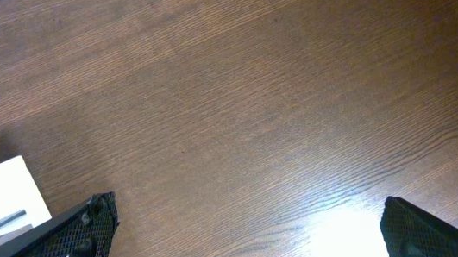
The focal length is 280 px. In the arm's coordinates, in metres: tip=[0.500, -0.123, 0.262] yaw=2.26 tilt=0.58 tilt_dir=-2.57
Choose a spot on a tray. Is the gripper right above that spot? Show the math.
Tray: at (3, 198)
Where the gripper would land: (232, 164)
Gap right in the image ≈ -0.255 m
Gap up in the image ≈ -0.036 m
Image right, in the arm's axes = (cos(yaw), sin(yaw)) = (cos(2.26), sin(2.26)) = (-0.636, 0.772)
Image up, in the arm's axes = (-sin(yaw), cos(yaw)) = (-0.772, -0.636)
Move = gap right × image right + gap up × image up = -0.255 × (-0.636, 0.772) + (-0.036) × (-0.772, -0.636) = (0.190, -0.174) m
Target = tip + move = (0.500, -0.123) + (0.190, -0.174) = (0.690, -0.297) m
Distance to move = √(0.190² + (-0.174)²) = 0.258 m
Lined up (within 0.02 m)? 0.258 ≥ 0.02, so no
